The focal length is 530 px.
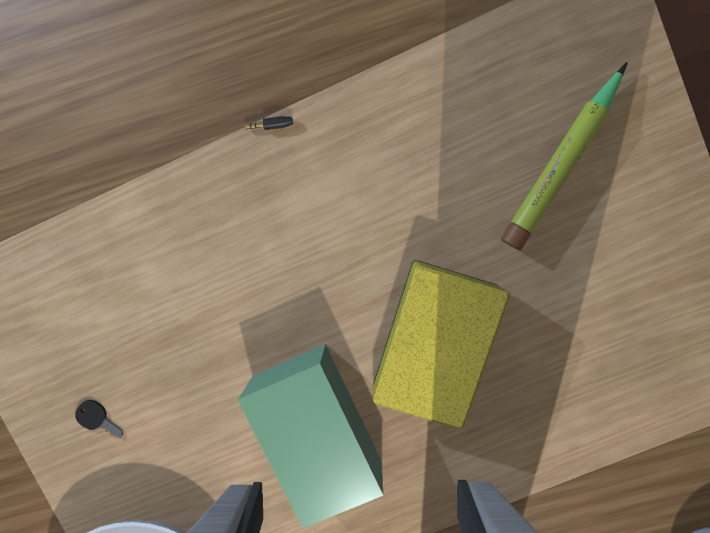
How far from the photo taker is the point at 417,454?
411 millimetres

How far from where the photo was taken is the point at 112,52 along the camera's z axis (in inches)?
14.79

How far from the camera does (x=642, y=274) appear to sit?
0.39 m

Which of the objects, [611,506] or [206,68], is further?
[611,506]

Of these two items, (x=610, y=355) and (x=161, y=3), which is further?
(x=610, y=355)

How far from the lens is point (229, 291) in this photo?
39.7 cm

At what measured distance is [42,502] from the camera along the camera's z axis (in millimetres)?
426

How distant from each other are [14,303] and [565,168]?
415 mm

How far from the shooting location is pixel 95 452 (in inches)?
16.46

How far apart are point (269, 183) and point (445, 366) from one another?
18.1 centimetres

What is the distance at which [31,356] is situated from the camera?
0.41 metres

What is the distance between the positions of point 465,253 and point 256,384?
17.7 centimetres

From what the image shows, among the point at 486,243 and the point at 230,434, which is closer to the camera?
the point at 486,243

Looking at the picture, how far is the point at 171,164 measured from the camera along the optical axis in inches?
15.14

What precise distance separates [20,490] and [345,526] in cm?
26.2

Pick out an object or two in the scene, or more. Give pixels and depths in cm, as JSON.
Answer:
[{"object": "marker", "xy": [561, 163], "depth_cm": 36.1}, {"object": "key", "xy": [95, 418], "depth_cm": 41.1}, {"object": "block", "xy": [313, 436], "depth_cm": 36.2}, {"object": "sponge", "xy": [438, 344], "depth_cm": 36.4}, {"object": "plug", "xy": [271, 123], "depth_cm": 37.1}]

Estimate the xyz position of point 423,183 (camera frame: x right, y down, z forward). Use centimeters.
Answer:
(4.9, -5.9, 38.1)

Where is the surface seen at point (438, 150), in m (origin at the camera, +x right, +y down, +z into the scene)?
(0.060, -0.083, 0.378)
